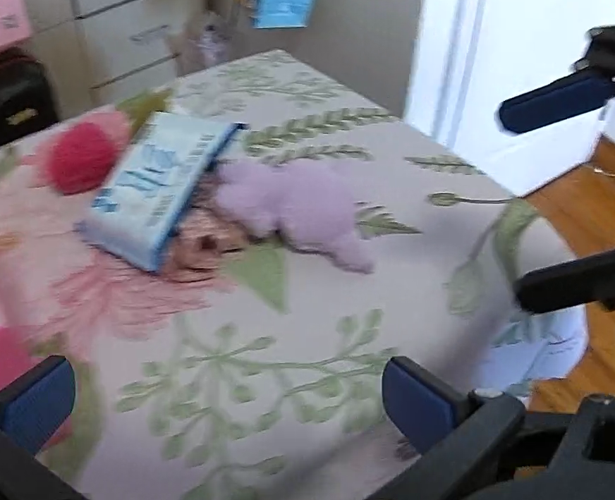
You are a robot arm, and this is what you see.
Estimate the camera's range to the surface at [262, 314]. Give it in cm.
Around 33.3cm.
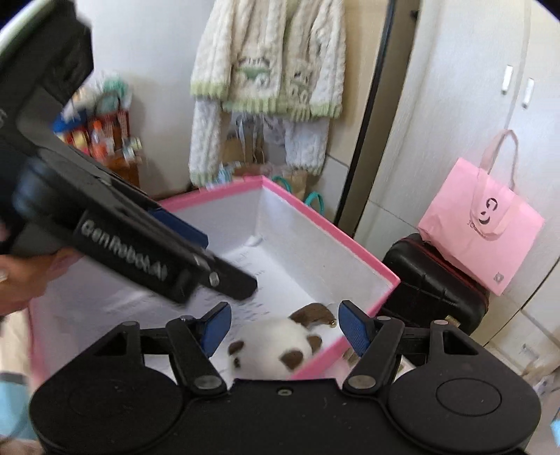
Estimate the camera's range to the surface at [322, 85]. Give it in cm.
Around 80.8cm.
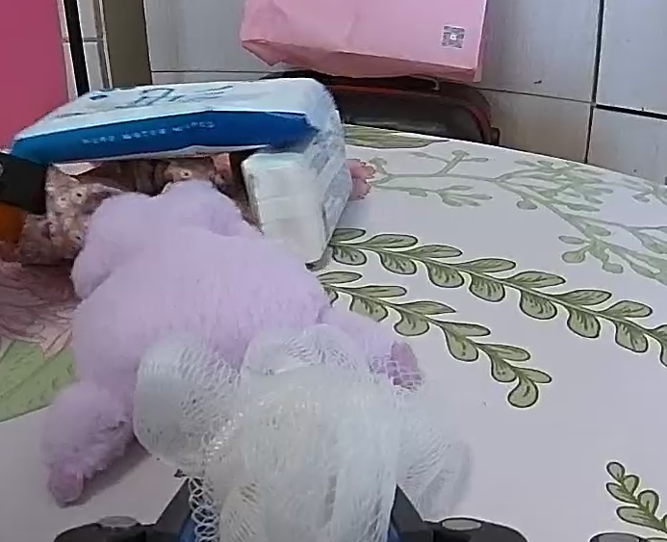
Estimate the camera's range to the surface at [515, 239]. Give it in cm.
Around 29.9cm.
